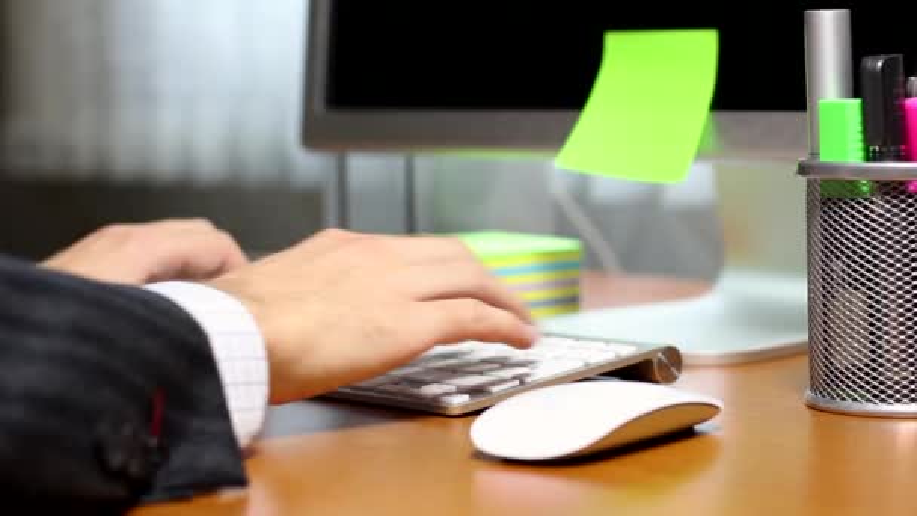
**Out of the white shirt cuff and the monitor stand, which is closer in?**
the white shirt cuff

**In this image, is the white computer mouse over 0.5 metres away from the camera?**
yes

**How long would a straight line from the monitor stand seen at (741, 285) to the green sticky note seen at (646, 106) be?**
0.145 metres

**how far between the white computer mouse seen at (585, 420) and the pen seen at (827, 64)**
0.212 metres

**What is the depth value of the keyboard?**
0.999 metres

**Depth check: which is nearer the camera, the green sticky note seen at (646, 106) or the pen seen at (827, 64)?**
the pen

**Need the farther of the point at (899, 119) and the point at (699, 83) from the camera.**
the point at (699, 83)

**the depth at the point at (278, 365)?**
0.923 metres

